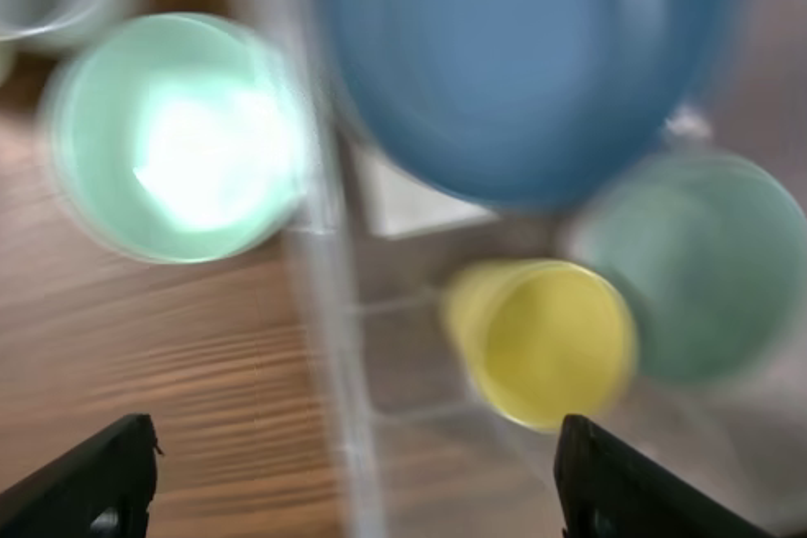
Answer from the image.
Forward gap along the approach axis between gripper tips and the blue bowl at (520, 61)?
Answer:
26.0 cm
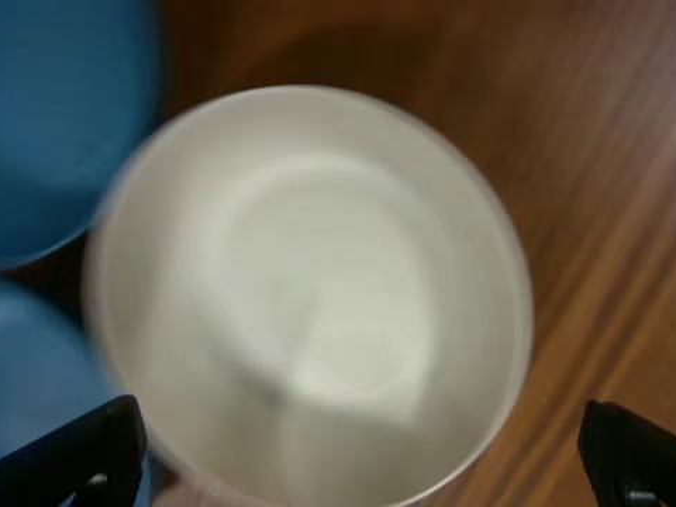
Forward gap along the approach axis between gripper tips and the light blue bowl at (44, 64)?
Answer:
19.8 cm
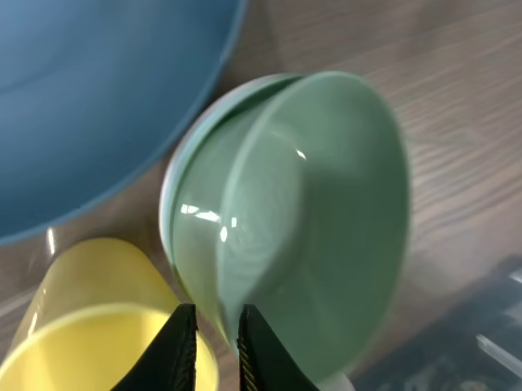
Forward gap along the approach axis between gripper tips and the blue bowl at (39, 93)?
Answer:
9.9 cm
